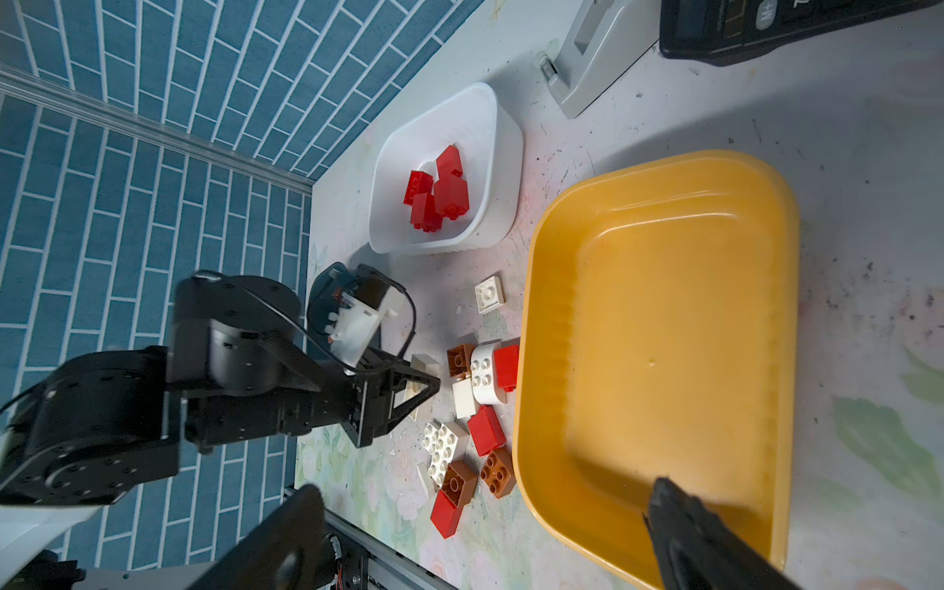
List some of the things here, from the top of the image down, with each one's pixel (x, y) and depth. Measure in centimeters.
1. grey plastic stand: [605, 38], 27.9 cm
2. white plastic container: [469, 139], 44.5 cm
3. red toy brick: [449, 162], 44.8 cm
4. red toy brick: [419, 182], 47.8 cm
5. red toy brick: [450, 192], 41.6 cm
6. red toy brick: [424, 217], 45.3 cm
7. white toy brick: [488, 294], 38.5 cm
8. yellow plastic tray: [659, 326], 26.2 cm
9. red toy brick: [506, 359], 34.8 cm
10. white toy brick: [486, 390], 36.0 cm
11. red toy brick: [485, 429], 35.8 cm
12. white toy brick: [454, 439], 38.4 cm
13. brown toy brick: [497, 473], 33.0 cm
14. brown toy brick: [459, 483], 37.0 cm
15. red toy brick: [445, 516], 38.6 cm

